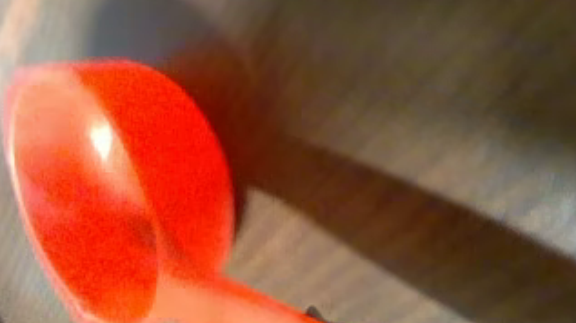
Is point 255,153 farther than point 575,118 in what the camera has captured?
Yes

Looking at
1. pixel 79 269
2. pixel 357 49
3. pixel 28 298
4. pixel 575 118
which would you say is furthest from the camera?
pixel 28 298

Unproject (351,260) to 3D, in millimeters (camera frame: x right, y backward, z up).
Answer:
(13, -121, -21)

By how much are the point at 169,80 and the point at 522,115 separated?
0.08 meters

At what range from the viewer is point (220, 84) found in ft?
0.43

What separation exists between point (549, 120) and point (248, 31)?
0.204ft

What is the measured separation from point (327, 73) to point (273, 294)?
5.7 cm

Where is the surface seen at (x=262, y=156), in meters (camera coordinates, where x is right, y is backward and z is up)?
(-0.006, -0.130, 0.001)

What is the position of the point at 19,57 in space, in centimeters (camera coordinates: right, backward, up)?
(-8.4, -18.6, 3.3)

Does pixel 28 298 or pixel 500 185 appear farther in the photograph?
pixel 28 298

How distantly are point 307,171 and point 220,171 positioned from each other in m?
0.02

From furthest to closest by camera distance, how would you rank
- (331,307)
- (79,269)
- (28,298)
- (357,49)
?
(28,298), (79,269), (331,307), (357,49)

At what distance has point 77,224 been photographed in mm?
155

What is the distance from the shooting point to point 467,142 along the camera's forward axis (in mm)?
98

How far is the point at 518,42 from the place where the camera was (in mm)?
88

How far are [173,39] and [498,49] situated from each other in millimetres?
76

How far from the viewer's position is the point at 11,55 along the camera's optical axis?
190mm

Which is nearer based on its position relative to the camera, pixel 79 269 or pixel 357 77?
pixel 357 77

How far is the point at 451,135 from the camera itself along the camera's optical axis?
9.9 cm

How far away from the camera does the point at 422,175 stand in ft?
0.34

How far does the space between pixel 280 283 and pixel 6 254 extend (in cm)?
15.3

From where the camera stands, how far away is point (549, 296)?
9.6 cm

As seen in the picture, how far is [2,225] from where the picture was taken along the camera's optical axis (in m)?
0.23
